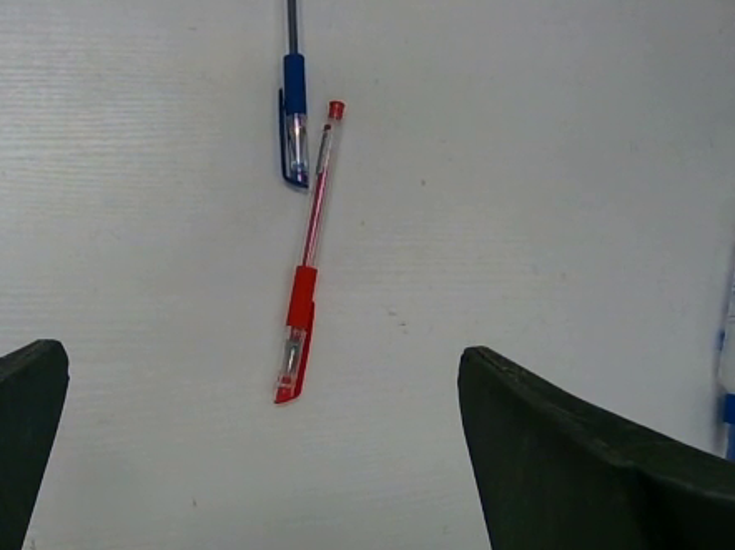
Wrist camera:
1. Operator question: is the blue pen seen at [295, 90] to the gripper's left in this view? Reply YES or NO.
NO
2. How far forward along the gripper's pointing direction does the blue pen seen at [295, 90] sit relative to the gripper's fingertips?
0.186 metres
